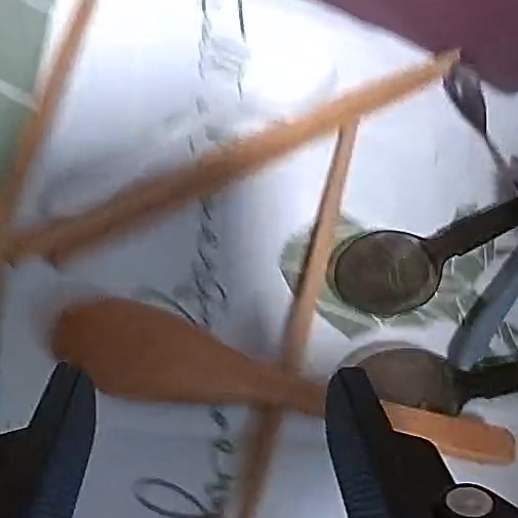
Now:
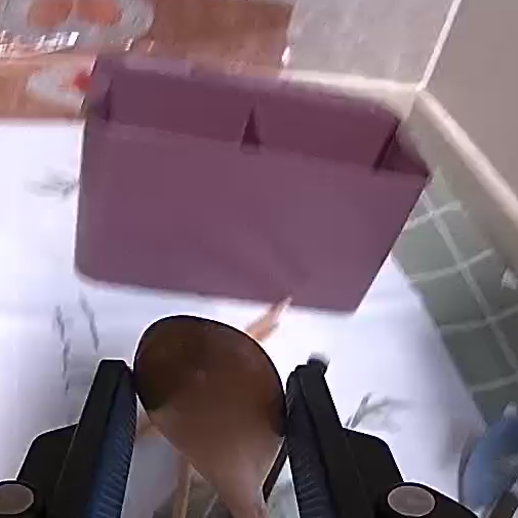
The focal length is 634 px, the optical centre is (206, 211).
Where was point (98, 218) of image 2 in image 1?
out of view
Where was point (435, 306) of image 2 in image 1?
out of view
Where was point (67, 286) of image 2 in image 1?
out of view
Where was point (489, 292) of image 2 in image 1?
out of view
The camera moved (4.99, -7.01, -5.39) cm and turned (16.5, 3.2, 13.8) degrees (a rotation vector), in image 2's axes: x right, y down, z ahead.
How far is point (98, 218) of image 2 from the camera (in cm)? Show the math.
Match in image 1: out of view, so can't triangulate
Estimated depth: about 33.3 cm
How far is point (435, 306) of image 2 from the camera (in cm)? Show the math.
Match in image 1: out of view, so can't triangulate
Estimated depth: about 40.9 cm
